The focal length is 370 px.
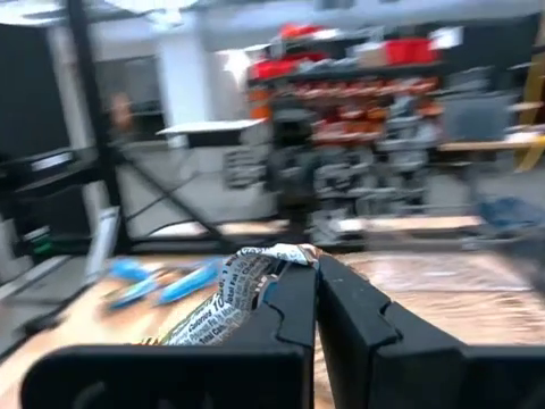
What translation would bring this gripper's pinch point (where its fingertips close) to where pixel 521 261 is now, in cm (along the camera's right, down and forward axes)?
(37.9, 7.1, 45.8)

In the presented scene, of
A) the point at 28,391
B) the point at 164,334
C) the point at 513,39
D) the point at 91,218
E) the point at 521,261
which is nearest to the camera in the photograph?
the point at 28,391

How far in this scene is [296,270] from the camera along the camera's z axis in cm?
9.4

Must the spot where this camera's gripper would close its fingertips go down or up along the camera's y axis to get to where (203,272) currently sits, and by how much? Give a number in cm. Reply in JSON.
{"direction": "down", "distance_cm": 9.6}

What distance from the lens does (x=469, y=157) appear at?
7.415ft

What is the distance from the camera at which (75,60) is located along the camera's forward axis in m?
0.66

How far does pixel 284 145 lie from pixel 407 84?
2.17m

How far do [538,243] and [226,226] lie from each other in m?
0.62

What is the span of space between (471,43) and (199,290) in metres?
3.91

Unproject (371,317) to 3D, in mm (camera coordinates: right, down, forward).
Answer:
(18, 21, 68)

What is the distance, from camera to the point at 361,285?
0.08 meters

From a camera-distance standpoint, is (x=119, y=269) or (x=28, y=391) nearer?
(x=28, y=391)

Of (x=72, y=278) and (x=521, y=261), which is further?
(x=72, y=278)

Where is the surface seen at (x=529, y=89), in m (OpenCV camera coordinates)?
(2.521, -1.130, 3.547)

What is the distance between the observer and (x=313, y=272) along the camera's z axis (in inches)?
3.65

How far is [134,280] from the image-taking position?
2.192 feet

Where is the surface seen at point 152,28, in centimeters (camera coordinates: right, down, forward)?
(-148.7, -217.8, 460.8)

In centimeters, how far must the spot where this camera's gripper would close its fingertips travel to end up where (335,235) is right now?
65.7

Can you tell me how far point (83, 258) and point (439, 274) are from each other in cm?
71.5

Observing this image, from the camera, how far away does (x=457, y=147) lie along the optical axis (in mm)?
2241

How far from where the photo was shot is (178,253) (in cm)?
76.8

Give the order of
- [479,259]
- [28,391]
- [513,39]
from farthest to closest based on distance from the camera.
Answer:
[513,39], [479,259], [28,391]

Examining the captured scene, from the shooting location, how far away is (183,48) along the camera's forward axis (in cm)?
464.3

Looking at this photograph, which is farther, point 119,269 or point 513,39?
point 513,39

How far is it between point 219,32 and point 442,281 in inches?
181.98

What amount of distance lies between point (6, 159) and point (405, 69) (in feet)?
7.68

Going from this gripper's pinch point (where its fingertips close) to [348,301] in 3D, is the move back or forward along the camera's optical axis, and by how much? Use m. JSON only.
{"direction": "back", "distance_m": 0.034}
